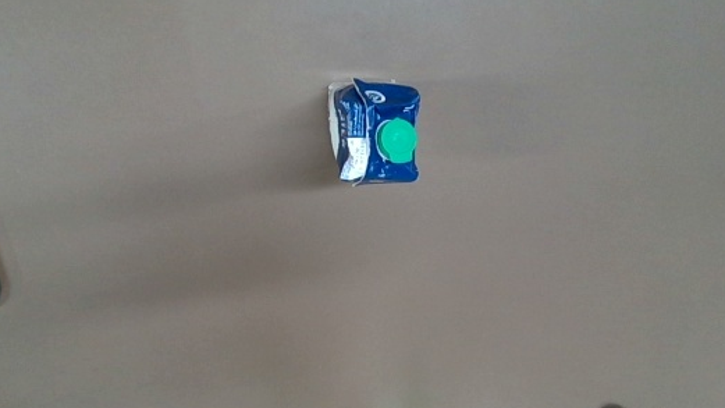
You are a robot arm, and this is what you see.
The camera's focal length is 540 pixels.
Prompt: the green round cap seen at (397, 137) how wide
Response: 32 mm

